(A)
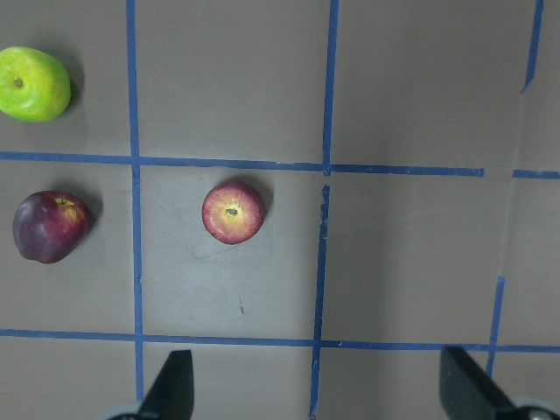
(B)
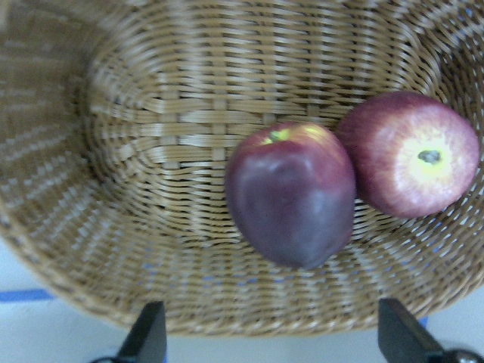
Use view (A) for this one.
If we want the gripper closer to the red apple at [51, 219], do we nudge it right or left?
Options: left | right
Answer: left
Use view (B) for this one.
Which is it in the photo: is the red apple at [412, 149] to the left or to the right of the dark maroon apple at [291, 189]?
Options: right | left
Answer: right
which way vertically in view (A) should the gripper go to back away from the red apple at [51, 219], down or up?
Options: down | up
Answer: down
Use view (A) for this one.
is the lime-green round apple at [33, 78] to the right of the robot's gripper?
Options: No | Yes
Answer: No
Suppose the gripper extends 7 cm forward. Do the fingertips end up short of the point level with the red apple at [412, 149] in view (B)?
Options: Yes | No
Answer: No
